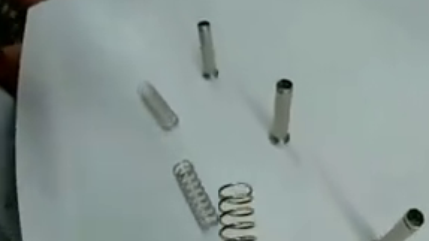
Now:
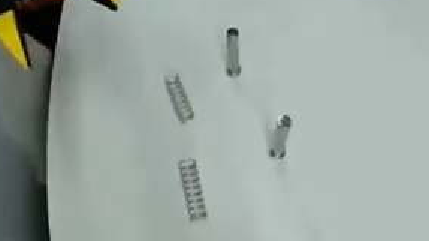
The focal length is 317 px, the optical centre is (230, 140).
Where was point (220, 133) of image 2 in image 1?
[212, 131]
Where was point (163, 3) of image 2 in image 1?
[125, 30]
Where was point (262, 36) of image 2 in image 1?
[232, 40]
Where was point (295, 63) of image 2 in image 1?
[272, 56]
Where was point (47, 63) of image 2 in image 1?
[10, 103]
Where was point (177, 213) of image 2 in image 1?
[179, 219]
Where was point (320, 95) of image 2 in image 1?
[306, 78]
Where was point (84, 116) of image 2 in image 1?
[56, 143]
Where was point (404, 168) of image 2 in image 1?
[413, 126]
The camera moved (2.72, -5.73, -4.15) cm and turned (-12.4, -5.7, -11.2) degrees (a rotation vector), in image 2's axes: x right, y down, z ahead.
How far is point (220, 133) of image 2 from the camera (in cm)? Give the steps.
Match in image 1: (212, 131)
Lens distortion: small
Corrected for the turn = (212, 131) rotated by (12.4, 5.7, 11.2) degrees = (252, 61)
Disparity in y = 61 - 133 = -72 px
Pixels from centre = 61 - 140 = -79 px
Depth = (focal length × move down - pixels from centre × move ahead) / disparity = (317 × (-5.73) - (-79) × (-4.15)) / (-72) = (-1816.41 - 327.85) / (-72) = -2144.26 / (-72) = 29.8 cm
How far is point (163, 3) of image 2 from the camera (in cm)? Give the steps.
Match in image 1: (125, 30)
Lens distortion: too large to triangulate
Depth by eye ≈ 38.3 cm
